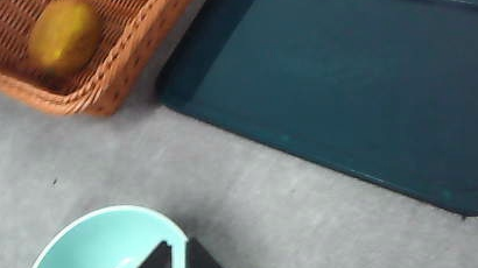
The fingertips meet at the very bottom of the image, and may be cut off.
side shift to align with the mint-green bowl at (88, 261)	2.5 in to the left
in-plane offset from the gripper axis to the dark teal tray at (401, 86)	6.2 in to the right, then 1.3 in down
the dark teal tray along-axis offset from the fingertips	9.9 in
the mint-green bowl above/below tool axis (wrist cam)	5.8 in down
